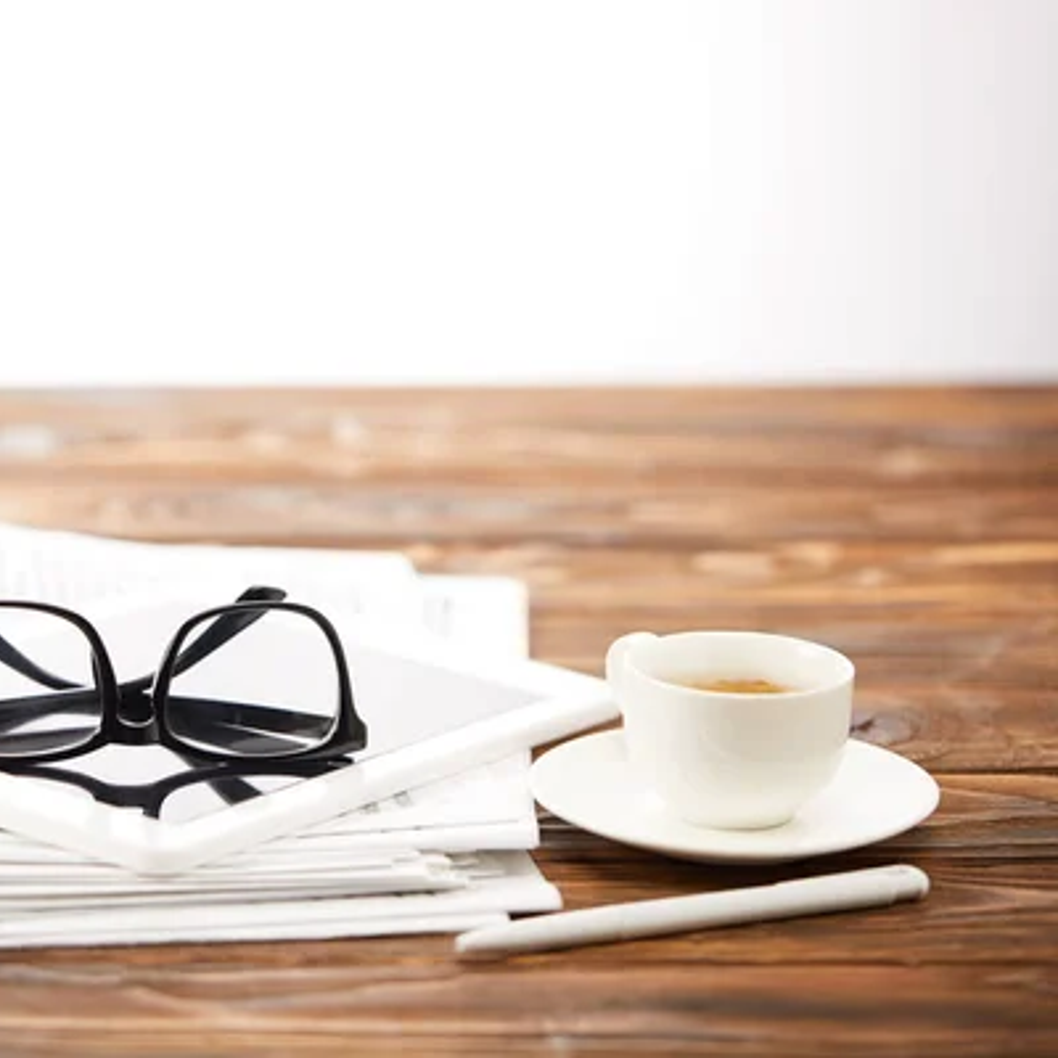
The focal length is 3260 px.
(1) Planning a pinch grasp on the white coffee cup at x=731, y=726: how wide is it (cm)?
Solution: 6.7 cm
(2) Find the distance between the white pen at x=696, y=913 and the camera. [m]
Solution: 0.906 m
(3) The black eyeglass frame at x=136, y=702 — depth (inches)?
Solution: 39.9 in
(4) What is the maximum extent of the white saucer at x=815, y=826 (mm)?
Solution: 119 mm
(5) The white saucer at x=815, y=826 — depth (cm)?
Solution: 96.0 cm
